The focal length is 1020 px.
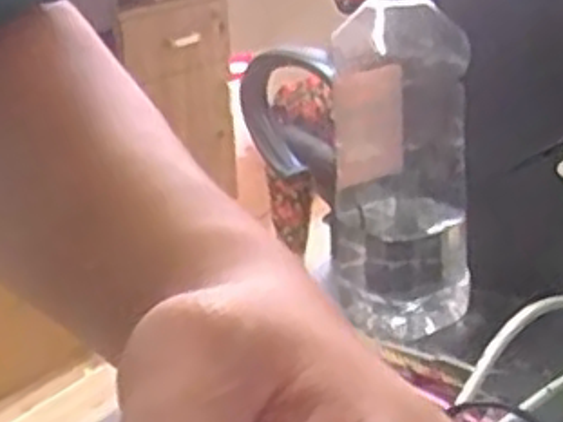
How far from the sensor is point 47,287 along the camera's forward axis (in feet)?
1.167

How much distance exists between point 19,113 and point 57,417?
168.2 centimetres

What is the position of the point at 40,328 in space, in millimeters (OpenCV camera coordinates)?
(-476, 233, 2047)

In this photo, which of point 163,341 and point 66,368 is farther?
point 66,368

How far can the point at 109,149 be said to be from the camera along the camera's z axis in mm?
358

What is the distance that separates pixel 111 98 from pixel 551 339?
28.9 centimetres

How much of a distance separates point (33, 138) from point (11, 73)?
0.034 m

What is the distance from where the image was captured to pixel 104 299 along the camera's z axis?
33.4 cm

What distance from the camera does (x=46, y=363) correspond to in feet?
6.625

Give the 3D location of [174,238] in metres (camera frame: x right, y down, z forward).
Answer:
(-0.032, 0.008, 0.312)

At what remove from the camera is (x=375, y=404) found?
0.665 feet

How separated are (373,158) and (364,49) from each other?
0.176 ft

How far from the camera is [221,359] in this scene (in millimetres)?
204

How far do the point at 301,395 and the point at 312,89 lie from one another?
5.538 feet

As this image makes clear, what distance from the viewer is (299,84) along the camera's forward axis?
192.6 cm

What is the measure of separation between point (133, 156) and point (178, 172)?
0.94 inches

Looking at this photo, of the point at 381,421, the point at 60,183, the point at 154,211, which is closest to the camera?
the point at 381,421

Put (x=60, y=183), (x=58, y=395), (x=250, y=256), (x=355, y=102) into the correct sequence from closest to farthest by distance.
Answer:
(x=250, y=256) < (x=60, y=183) < (x=355, y=102) < (x=58, y=395)

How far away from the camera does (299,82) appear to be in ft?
6.316

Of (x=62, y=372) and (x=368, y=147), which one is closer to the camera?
(x=368, y=147)

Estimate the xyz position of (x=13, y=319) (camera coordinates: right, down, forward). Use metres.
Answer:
(-0.534, 0.216, 2.063)

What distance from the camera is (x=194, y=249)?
30.2 cm

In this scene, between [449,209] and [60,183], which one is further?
[449,209]
